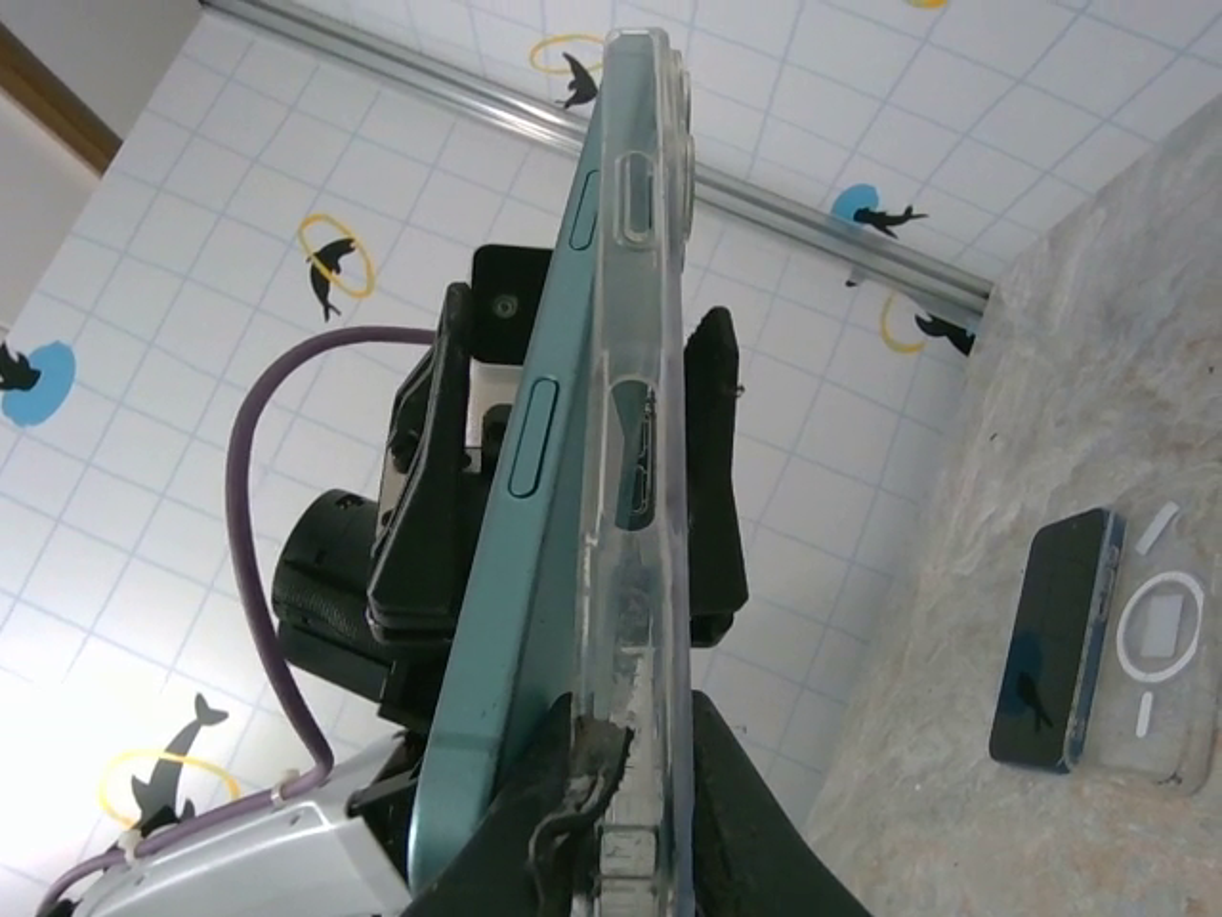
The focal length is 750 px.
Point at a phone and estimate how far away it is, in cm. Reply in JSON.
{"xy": [1045, 696], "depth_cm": 39.7}
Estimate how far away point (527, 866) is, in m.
0.057
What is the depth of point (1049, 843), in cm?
36.2
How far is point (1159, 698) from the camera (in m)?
0.331
